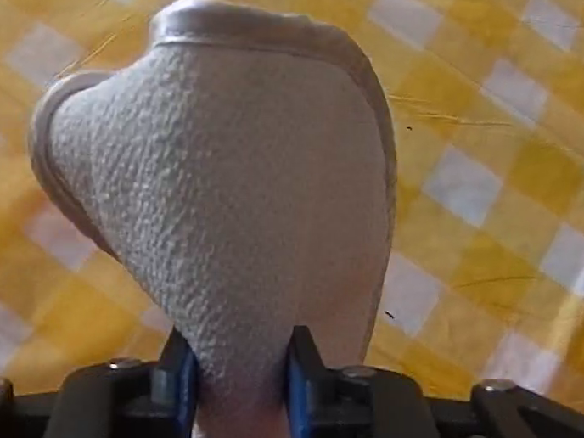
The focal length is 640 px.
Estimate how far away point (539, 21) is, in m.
0.291
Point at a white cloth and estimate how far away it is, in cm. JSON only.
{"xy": [232, 164], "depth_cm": 10.7}
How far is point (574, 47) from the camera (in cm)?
28.7
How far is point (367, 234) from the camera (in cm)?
13.0
